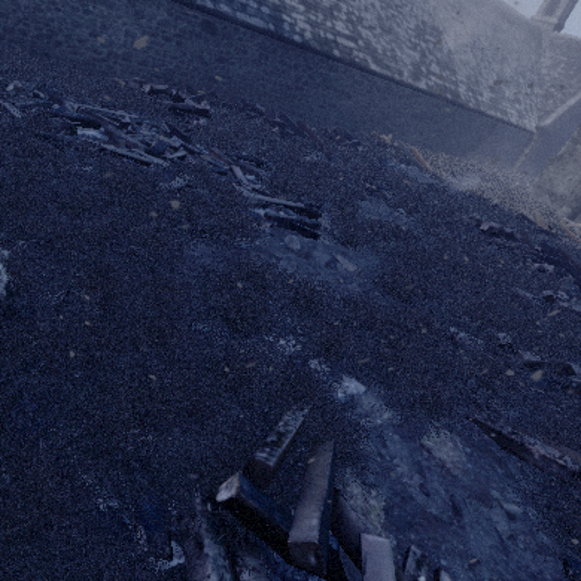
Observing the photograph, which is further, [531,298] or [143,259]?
[531,298]

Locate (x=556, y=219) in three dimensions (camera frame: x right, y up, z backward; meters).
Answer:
(9.74, 2.72, -19.10)

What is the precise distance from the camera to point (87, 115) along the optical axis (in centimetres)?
952

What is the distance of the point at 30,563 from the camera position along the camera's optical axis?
237cm

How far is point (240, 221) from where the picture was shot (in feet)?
22.7

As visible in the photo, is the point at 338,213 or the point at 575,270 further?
the point at 575,270

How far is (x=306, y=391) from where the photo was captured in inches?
176

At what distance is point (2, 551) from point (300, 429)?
2249mm

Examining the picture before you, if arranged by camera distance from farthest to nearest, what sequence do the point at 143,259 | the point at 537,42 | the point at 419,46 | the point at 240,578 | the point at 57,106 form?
the point at 537,42, the point at 419,46, the point at 57,106, the point at 143,259, the point at 240,578

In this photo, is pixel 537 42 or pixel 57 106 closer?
pixel 57 106

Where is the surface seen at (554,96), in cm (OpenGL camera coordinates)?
(1613, 1219, -3127)

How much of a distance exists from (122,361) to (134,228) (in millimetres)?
2427

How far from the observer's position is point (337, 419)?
14.5 ft

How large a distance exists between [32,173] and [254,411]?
4.40 metres

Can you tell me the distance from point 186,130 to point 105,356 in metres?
8.90

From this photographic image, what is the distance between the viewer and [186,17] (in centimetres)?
1329

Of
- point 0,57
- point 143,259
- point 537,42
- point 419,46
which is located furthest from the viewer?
point 537,42

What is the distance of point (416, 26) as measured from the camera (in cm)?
2242

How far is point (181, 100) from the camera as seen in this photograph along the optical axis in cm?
1226

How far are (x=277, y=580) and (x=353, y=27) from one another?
19.8m

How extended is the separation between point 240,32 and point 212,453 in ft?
48.1

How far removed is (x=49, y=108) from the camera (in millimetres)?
8823

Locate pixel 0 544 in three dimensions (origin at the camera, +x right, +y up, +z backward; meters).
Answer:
(-1.54, -1.34, -2.43)
